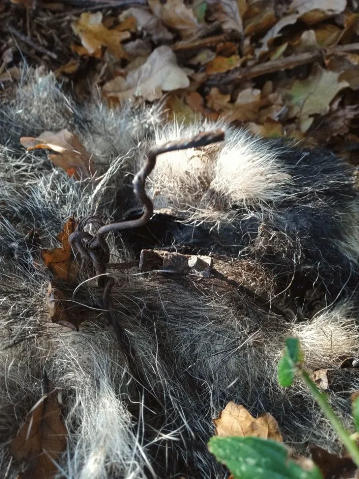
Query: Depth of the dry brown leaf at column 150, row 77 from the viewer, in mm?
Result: Around 654mm.
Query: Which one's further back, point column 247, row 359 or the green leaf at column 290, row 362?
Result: Farther: point column 247, row 359
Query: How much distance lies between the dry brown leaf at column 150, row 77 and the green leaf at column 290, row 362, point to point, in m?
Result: They're about 0.406m apart.
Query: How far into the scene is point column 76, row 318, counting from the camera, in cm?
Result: About 42.2cm.
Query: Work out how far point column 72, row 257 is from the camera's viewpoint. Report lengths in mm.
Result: Roughly 436mm from the viewpoint.
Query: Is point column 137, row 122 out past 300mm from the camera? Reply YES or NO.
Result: YES
